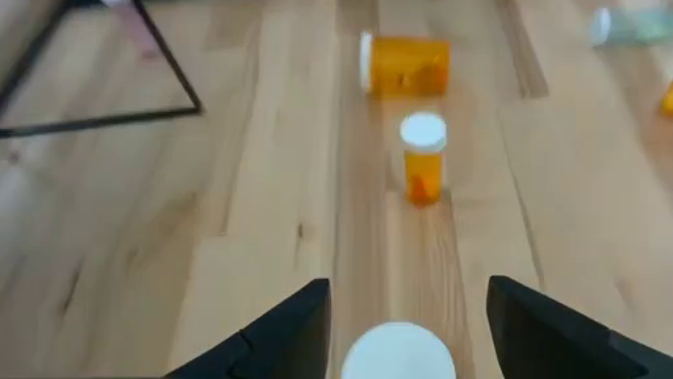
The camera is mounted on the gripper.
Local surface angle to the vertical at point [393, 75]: 8°
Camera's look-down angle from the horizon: 51°
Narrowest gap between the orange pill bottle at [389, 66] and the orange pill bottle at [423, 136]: 9.3 cm
